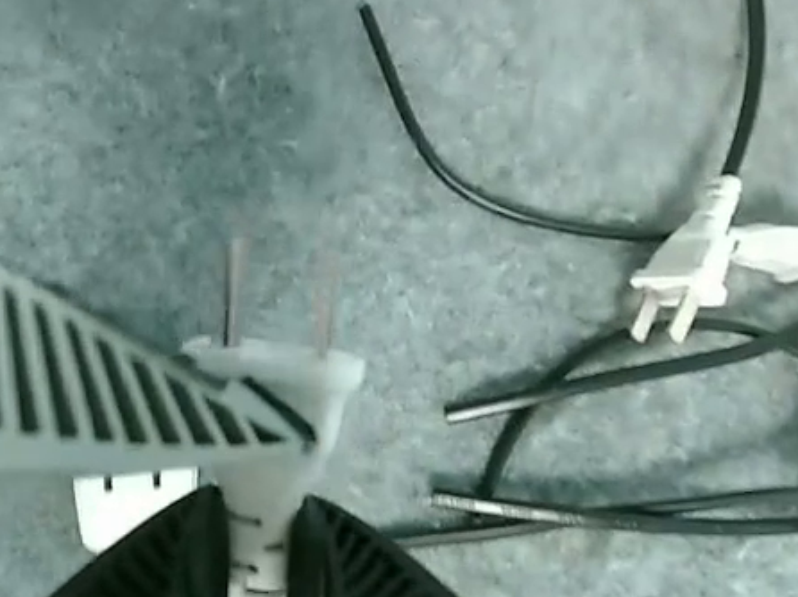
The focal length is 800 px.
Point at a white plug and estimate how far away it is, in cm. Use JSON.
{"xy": [684, 274], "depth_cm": 21.8}
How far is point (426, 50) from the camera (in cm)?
23.8
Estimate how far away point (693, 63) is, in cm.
25.1
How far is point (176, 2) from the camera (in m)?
0.229
